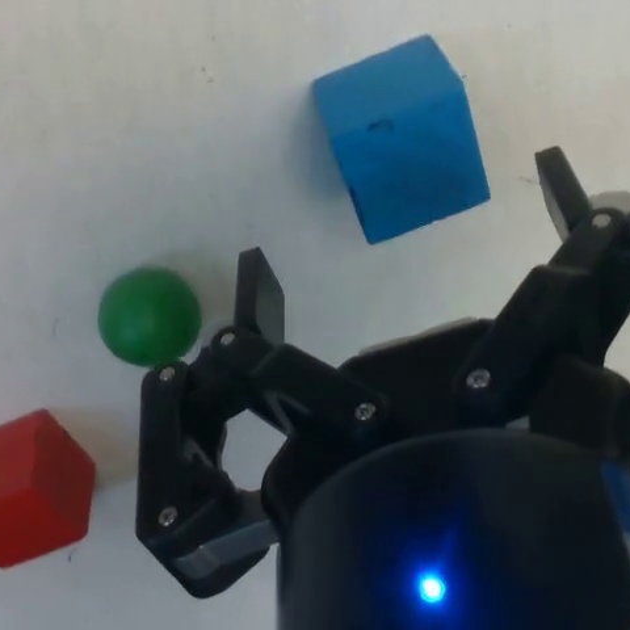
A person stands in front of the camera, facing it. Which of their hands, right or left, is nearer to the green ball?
right

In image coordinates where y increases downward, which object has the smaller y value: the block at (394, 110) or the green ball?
the block

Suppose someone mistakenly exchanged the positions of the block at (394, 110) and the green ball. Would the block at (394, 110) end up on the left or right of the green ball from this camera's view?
left

